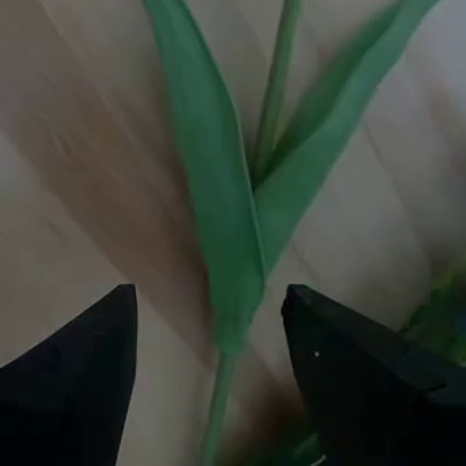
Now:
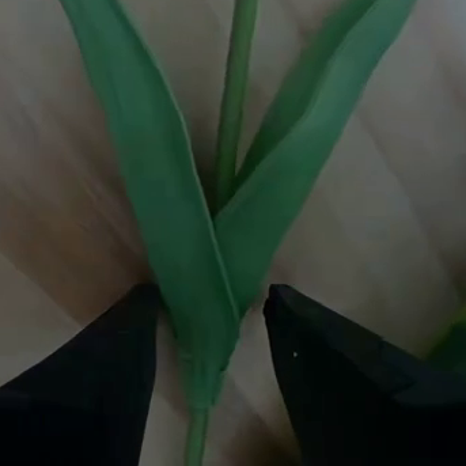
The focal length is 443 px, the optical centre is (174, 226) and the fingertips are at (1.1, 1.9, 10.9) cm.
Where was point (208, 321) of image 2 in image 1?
[242, 279]
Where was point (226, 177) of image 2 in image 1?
[261, 167]
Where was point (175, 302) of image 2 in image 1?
[215, 261]
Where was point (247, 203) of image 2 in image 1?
[279, 187]
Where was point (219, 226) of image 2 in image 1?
[259, 204]
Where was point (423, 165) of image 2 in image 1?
[408, 164]
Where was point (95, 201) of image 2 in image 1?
[150, 178]
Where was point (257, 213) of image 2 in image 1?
[285, 191]
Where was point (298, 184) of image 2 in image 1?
[316, 175]
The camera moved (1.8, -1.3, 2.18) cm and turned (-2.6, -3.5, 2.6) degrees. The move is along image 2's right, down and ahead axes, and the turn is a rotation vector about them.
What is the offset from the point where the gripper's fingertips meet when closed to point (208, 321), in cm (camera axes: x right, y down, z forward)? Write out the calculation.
Same point in image 1: (242, 279)
Lens distortion: small
Corrected for the turn = (242, 279) rotated by (2.6, 3.5, -2.6) degrees = (272, 255)
Disparity in y = 255 - 321 = -66 px
Pixels from centre = 255 - 226 = 29 px
Depth = (focal length * move down - pixels from centre * move ahead) / disparity = (443 * (-1.3) - 29 * 2.18) / (-66) = (-575.9 - 63.22) / (-66) = -639.12 / (-66) = 9.7 cm
Right of the camera = (x - centre x) * depth / focal length = (208 - 174) * 9.7 / 443 = 0.7 cm
Down from the camera = (y - centre y) * depth / focal length = (321 - 226) * 9.7 / 443 = 2.1 cm
Offset = (right, down, depth) - fingertips = (0.7, 2.1, 9.7) - (1.1, 1.9, 10.9) = (-0.4, 0.2, -1.2) cm
Between the fingers? yes
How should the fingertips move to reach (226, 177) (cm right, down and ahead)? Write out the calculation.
Same point in image 1: (261, 167)
Lens distortion: small
Corrected for the turn = (261, 167) rotated by (2.6, 3.5, -2.6) degrees = (287, 141)
Disparity in x = 287 - 226 = 61 px
Pixels from centre = 287 - 174 = 113 px
Depth = (focal length * move right - pixels from centre * move ahead) / disparity = (443 * 1.8 - 113 * 2.18) / 61 = (797.4 - 246.34) / 61 = 551.06 / 61 = 9.0 cm
Right of the camera = (x - centre x) * depth / focal length = (226 - 174) * 9.0 / 443 = 1.1 cm
Down from the camera = (y - centre y) * depth / focal length = (177 - 226) * 9.0 / 443 = -1.0 cm
Offset = (right, down, depth) - fingertips = (1.1, -1.0, 9.0) - (1.1, 1.9, 10.9) = (0.0, -2.9, -1.9) cm
Between the fingers? no
